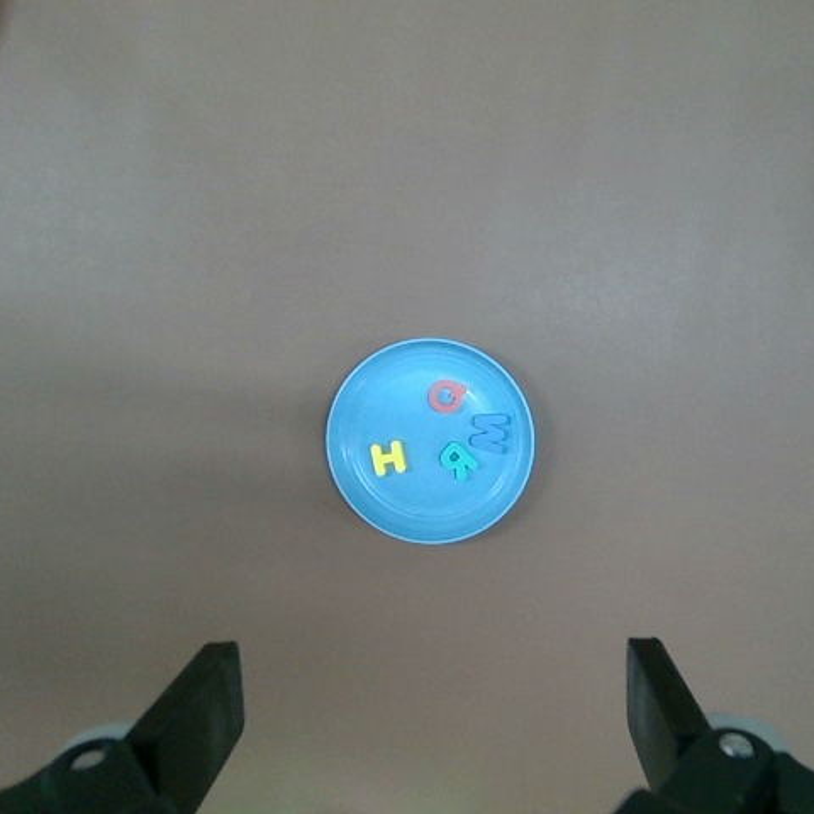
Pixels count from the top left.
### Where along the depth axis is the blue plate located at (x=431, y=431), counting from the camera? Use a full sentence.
The blue plate located at (x=431, y=431) is at a depth of 25.2 inches.

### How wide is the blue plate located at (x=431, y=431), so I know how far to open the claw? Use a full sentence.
The width of the blue plate located at (x=431, y=431) is 7.8 inches.

